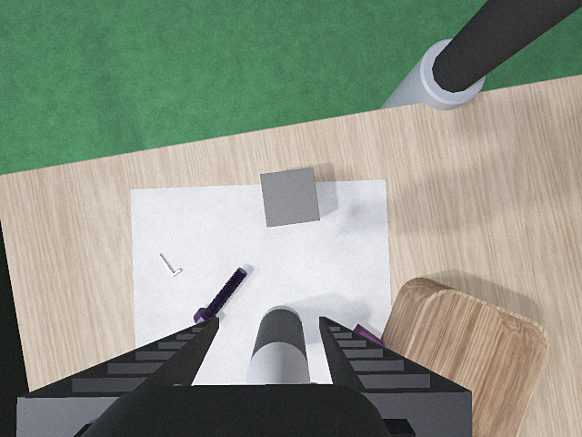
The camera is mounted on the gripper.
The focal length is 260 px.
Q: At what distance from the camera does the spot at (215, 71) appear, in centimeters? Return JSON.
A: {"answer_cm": 127.4}
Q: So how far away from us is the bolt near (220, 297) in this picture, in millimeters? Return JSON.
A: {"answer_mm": 334}
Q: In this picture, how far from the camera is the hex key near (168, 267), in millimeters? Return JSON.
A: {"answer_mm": 351}
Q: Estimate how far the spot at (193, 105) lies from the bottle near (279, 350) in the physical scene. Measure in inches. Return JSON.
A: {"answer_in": 52.3}
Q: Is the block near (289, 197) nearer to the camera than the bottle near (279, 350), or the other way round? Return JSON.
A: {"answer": "bottle"}
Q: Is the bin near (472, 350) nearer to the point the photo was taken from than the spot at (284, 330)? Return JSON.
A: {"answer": false}
